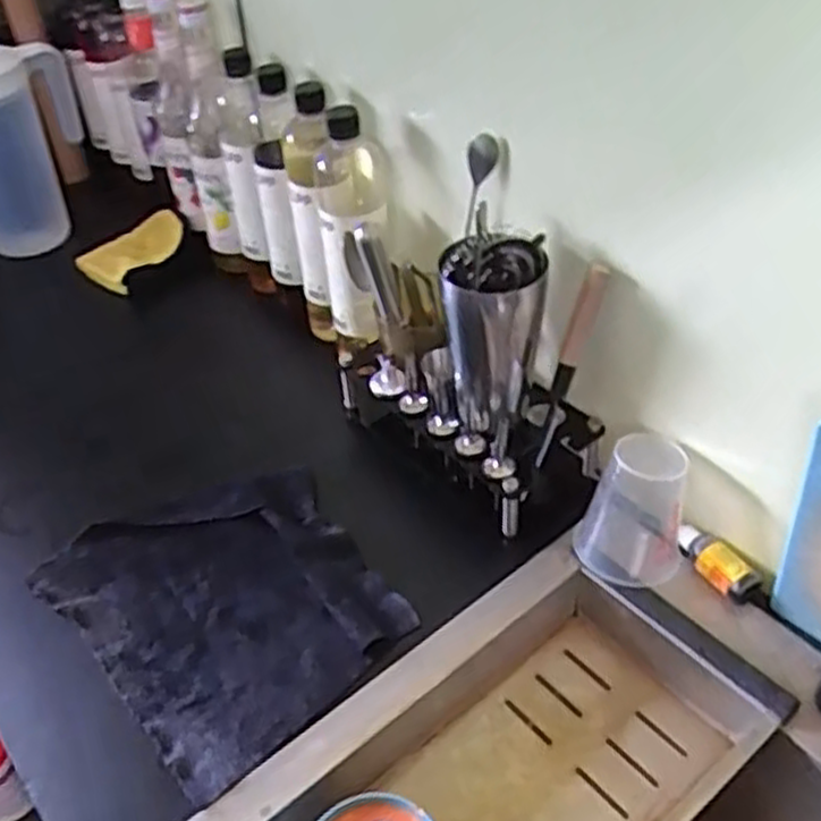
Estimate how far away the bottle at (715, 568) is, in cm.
70.4
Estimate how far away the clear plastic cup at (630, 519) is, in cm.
70.3
